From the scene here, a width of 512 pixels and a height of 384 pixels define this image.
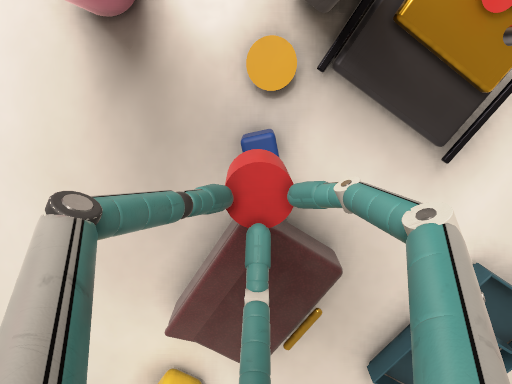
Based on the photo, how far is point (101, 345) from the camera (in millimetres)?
418

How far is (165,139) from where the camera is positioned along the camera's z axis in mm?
318

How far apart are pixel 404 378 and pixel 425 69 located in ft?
1.36

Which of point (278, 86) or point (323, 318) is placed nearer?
point (278, 86)

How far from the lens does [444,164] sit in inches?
12.81

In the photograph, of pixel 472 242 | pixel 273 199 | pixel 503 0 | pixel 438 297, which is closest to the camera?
pixel 438 297

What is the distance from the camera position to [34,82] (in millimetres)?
299

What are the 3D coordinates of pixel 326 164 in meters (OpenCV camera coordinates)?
(0.079, -0.031, 0.326)

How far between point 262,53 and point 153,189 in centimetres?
18.9

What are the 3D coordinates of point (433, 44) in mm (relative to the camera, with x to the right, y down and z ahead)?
(160, -133, 264)

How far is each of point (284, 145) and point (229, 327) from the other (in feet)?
0.72

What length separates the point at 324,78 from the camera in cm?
29.6

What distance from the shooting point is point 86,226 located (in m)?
0.08

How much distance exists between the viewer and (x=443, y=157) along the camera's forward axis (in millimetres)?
308

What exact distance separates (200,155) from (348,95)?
6.65 inches

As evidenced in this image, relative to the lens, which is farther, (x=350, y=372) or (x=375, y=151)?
(x=350, y=372)

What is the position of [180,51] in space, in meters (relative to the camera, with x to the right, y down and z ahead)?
(-0.074, -0.139, 0.289)

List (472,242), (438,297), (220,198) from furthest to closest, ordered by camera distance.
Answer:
(472,242), (220,198), (438,297)

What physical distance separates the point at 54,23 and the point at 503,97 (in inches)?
17.29

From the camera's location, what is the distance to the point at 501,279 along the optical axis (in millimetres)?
345

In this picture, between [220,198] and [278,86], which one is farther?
[278,86]

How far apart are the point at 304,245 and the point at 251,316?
0.566ft

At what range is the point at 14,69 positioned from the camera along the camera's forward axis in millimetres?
295
